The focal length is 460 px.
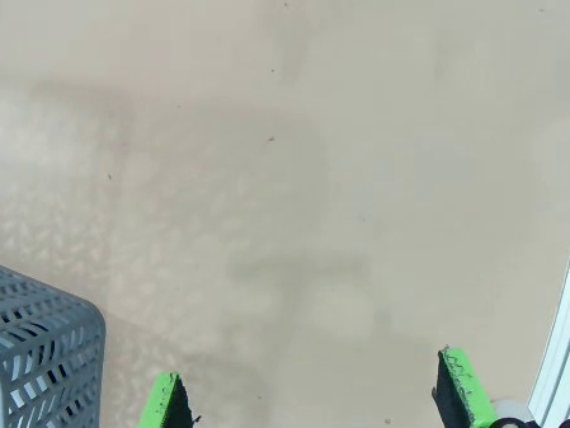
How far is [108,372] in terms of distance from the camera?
30.1cm

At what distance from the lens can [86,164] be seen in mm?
297

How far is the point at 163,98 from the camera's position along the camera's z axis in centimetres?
28.9

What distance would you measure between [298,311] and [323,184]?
3.17 inches

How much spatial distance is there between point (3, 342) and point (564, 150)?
0.346 meters

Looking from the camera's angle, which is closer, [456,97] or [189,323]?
[456,97]

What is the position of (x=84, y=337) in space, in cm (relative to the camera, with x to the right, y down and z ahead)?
(-13.0, 7.8, 27.0)

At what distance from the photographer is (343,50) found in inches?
10.85

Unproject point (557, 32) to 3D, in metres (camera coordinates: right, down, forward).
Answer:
(0.184, -0.126, 0.258)

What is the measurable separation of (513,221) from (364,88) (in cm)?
12.6

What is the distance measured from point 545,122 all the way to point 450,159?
0.237ft

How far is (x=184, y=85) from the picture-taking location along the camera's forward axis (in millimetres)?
287

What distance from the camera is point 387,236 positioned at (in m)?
0.276

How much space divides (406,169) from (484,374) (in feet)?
0.476

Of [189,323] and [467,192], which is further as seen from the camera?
[189,323]

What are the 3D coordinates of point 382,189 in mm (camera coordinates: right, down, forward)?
(59, -15, 276)

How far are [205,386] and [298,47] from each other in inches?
9.07

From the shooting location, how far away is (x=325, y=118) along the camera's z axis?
278 millimetres

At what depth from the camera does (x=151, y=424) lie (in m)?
0.100

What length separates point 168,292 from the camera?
293 millimetres
